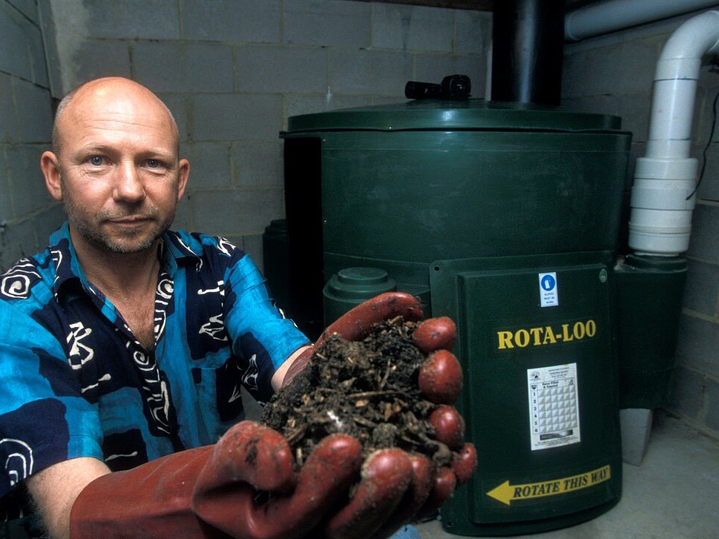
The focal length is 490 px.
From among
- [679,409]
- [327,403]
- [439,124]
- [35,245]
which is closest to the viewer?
[327,403]

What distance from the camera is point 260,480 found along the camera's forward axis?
19.4 inches

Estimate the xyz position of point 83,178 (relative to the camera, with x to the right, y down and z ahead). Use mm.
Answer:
(-509, -168, 900)

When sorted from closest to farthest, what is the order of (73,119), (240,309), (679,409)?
(73,119) < (240,309) < (679,409)

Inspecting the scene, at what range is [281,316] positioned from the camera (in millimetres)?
1095

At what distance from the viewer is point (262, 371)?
102 centimetres

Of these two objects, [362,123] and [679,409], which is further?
[679,409]

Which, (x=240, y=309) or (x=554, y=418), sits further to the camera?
(x=554, y=418)

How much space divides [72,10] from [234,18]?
65 centimetres

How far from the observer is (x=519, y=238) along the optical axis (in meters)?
1.36

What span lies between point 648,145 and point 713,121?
1.08ft

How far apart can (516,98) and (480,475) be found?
1.44 meters

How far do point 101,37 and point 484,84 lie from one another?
6.02 ft

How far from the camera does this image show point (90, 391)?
912mm

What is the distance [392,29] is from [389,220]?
1.44 m

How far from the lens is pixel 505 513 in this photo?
4.50ft

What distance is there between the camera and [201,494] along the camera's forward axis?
0.57 meters

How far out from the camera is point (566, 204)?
1374 mm

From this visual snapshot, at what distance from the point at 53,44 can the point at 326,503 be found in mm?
2230

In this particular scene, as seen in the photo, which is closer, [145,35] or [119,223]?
[119,223]

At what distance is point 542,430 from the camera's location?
1389mm

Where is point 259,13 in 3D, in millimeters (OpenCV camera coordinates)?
(-450, -1150, 2198)

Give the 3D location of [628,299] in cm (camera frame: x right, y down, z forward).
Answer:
(87, 10, 159)
